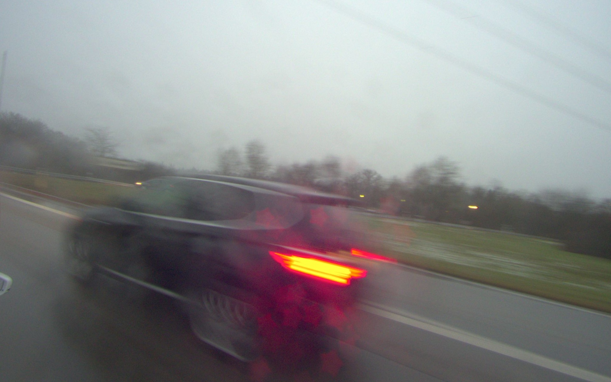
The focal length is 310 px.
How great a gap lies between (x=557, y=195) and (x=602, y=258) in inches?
919

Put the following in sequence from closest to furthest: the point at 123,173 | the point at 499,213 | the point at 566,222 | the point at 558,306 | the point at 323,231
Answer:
the point at 323,231 → the point at 558,306 → the point at 123,173 → the point at 566,222 → the point at 499,213

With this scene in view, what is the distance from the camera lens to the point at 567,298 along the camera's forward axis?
8.21 meters

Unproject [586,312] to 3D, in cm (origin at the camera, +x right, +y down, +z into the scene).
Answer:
(625, 242, 701)

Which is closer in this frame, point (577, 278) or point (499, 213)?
point (577, 278)

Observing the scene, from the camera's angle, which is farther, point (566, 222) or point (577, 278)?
point (566, 222)

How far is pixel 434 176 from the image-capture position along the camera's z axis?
5464 centimetres

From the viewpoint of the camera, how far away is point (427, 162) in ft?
180

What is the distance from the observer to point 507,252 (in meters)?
26.2

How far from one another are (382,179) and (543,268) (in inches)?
1615

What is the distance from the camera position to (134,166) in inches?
587

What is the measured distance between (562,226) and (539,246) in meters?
26.3

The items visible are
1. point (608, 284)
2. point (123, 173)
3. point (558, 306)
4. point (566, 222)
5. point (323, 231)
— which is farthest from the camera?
point (566, 222)

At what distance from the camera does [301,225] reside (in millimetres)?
2630

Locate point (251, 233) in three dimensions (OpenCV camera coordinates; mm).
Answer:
(-495, 290, 2797)

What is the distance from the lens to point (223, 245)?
2.84m

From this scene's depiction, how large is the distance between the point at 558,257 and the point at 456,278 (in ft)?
75.9

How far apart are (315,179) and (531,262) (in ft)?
130

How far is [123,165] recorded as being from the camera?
14533 millimetres

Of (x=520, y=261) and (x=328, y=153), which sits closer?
(x=520, y=261)

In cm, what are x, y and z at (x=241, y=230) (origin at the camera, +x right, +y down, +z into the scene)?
(-58, 26, 280)

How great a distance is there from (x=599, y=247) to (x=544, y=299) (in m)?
32.7

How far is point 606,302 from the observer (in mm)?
8442
